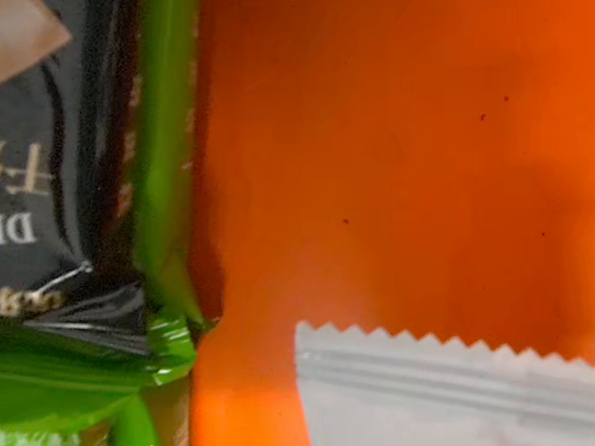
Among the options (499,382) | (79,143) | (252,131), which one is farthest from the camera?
(252,131)

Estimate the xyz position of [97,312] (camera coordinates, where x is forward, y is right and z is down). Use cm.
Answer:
(11.2, -2.8, 1.2)

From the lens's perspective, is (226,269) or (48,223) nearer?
(48,223)

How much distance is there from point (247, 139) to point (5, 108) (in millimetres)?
38

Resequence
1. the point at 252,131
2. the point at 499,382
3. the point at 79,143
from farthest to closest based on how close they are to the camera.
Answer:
the point at 252,131 → the point at 79,143 → the point at 499,382

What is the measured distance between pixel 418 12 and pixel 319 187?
0.122 feet

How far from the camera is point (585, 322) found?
11.4cm

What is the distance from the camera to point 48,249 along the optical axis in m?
0.107

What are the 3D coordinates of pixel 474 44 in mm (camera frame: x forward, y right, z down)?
(107, 32, -31)

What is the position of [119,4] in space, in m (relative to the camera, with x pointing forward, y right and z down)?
(0.097, -0.023, -0.029)

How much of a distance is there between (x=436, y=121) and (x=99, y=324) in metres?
0.062

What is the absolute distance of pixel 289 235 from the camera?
0.423ft

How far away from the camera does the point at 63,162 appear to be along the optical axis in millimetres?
104

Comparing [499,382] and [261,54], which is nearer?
[499,382]

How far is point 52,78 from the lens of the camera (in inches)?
3.97

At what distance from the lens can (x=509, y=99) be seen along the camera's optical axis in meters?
0.108

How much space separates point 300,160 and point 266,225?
14mm

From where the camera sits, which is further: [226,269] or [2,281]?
[226,269]

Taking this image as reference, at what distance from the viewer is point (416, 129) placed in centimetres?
11.5

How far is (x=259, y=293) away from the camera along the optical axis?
134 millimetres

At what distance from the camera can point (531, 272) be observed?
0.115m

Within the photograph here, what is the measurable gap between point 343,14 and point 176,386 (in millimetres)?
73
